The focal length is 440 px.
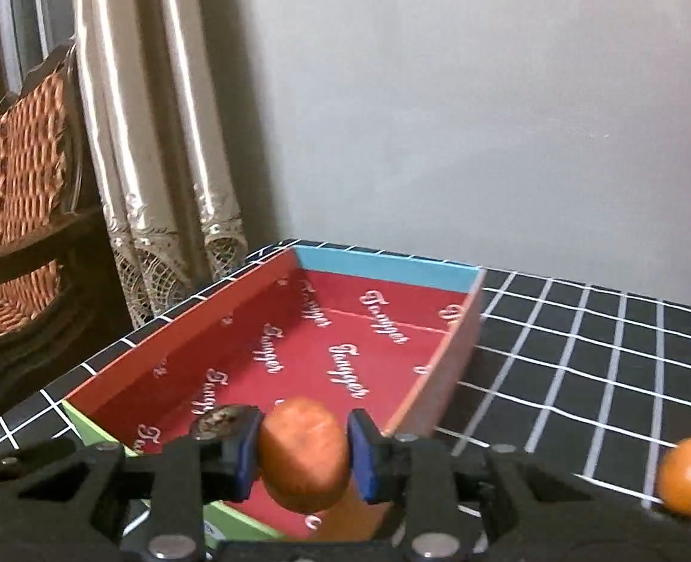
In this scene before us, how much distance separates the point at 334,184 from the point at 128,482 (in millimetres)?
529

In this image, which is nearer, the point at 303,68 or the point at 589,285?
the point at 589,285

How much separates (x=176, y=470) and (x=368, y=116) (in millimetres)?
497

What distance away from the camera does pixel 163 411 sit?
0.889ft

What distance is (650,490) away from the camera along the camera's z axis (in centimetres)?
18.2

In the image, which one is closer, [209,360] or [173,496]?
[173,496]

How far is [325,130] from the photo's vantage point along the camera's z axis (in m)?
0.553

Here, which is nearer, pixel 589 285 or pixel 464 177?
pixel 589 285

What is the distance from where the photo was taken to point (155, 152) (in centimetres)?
55.5

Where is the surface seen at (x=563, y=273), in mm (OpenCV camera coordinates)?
(235, -11, 441)

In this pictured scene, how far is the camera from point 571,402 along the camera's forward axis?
0.258m

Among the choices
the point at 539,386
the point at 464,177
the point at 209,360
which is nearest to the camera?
the point at 539,386

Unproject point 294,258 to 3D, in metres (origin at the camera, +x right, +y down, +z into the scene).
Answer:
(-0.044, -0.020, 0.388)

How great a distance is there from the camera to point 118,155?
0.539 m

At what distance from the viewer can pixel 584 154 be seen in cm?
38.5

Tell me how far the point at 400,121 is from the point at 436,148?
0.174ft

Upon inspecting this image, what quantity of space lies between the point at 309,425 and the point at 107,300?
709 millimetres

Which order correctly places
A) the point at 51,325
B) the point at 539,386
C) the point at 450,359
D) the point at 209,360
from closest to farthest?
the point at 450,359
the point at 539,386
the point at 209,360
the point at 51,325

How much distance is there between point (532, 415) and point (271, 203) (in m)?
0.504

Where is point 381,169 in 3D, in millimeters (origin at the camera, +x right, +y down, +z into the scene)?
(44, -134, 529)

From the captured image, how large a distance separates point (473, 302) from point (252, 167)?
468mm

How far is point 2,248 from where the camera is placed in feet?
1.734

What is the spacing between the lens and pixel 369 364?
314mm
